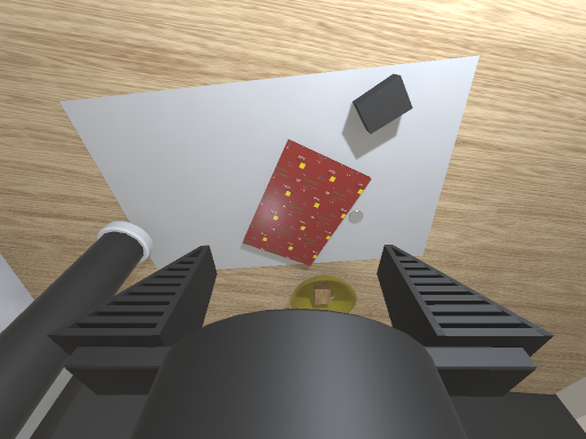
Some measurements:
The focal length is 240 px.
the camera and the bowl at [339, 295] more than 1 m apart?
No.

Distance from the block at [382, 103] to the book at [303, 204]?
0.181 m.

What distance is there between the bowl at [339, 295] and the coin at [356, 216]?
0.206 m.

